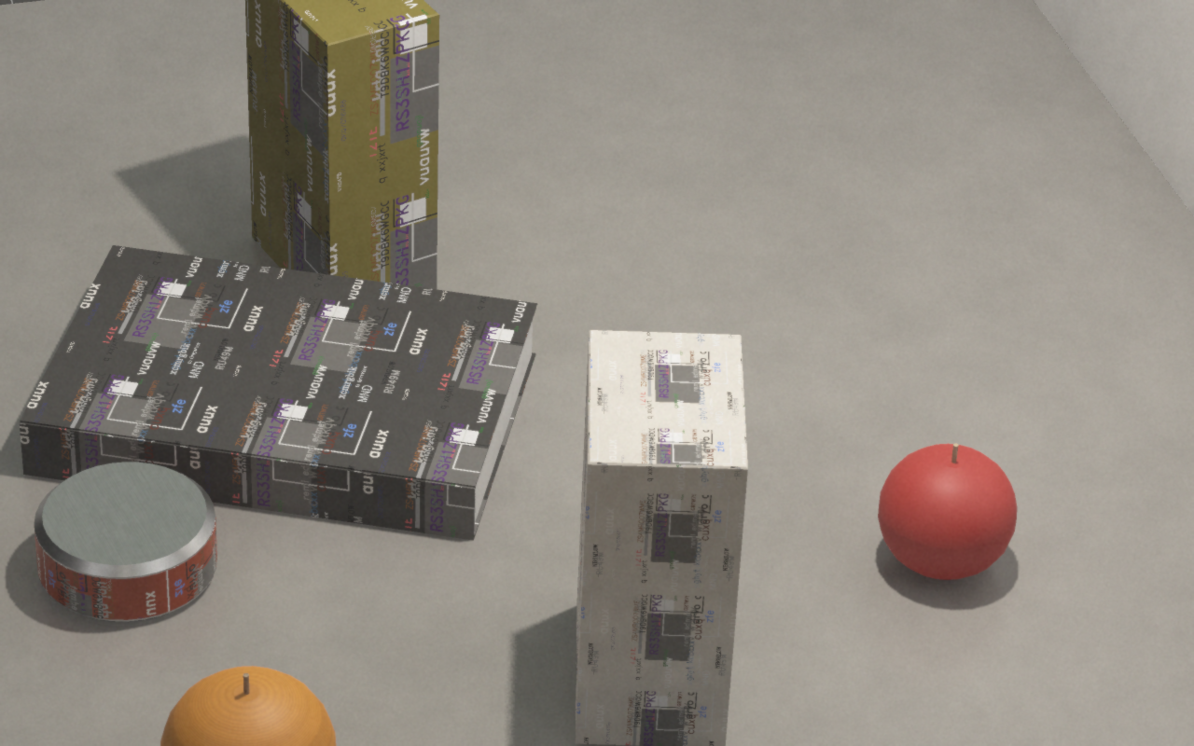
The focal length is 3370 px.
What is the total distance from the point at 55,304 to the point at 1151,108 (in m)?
0.630

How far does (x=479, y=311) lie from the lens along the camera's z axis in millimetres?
1734

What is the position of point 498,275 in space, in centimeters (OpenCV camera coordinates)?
(-5.3, -5.3, 181.8)

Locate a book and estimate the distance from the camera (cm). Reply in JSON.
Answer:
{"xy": [287, 389], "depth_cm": 167.5}

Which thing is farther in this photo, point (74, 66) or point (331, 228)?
point (74, 66)

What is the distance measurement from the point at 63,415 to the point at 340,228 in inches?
7.25

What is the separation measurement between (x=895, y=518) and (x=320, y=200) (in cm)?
35.3

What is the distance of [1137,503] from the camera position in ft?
5.515

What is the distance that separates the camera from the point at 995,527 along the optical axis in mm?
1596

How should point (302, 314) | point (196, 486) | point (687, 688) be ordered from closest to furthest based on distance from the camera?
1. point (687, 688)
2. point (196, 486)
3. point (302, 314)

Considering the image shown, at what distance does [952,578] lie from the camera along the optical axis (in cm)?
161.2

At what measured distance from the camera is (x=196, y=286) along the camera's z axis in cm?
174.2

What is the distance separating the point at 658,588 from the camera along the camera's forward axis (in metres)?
1.470

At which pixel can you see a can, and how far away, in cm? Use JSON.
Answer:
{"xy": [126, 542], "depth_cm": 157.4}

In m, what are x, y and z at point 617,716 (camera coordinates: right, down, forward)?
(0.009, 0.154, 1.515)

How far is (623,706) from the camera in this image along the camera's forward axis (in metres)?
1.511

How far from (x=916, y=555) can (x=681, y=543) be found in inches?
7.33

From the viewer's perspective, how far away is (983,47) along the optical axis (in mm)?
2027

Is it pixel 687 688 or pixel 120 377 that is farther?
pixel 120 377
